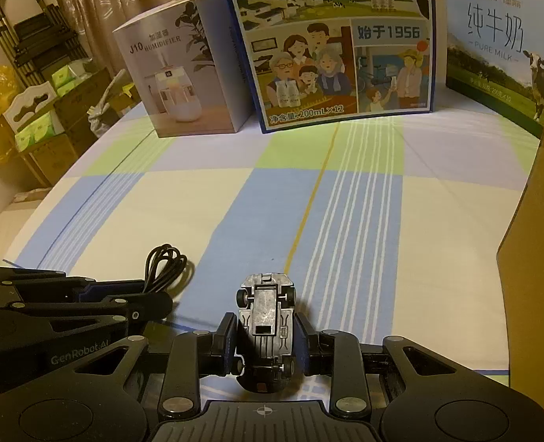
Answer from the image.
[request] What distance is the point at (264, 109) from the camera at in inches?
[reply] 12.6 in
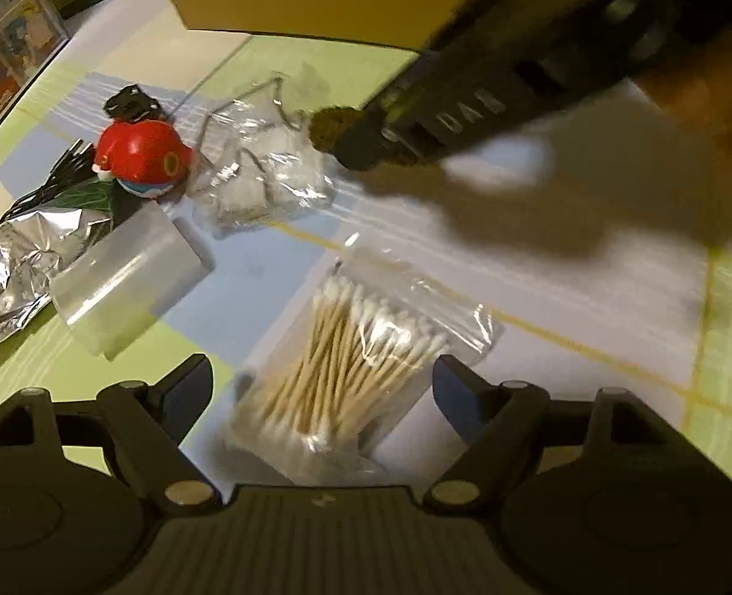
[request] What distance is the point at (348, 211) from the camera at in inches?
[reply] 8.4 in
